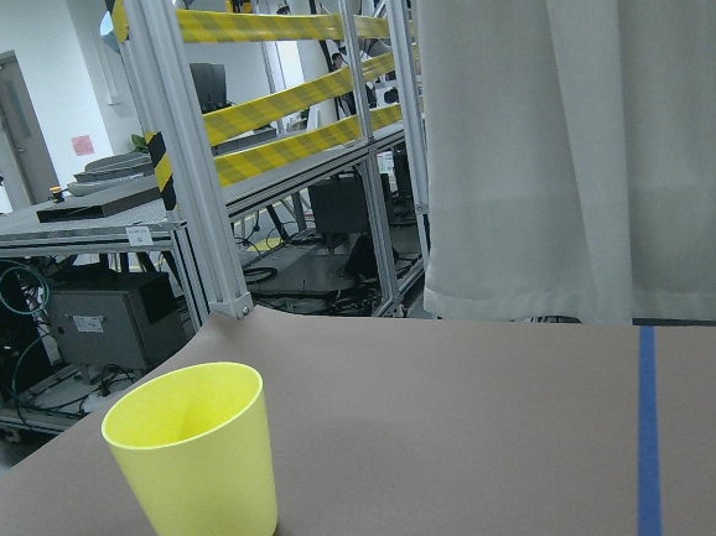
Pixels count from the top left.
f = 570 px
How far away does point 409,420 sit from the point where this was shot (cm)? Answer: about 36.0cm
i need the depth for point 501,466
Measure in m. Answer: about 0.302m
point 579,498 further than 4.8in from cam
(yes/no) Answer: yes
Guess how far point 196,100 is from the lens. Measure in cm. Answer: about 58.0cm
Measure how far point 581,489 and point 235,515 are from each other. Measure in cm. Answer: about 16.4cm
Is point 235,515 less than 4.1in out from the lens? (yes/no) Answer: no
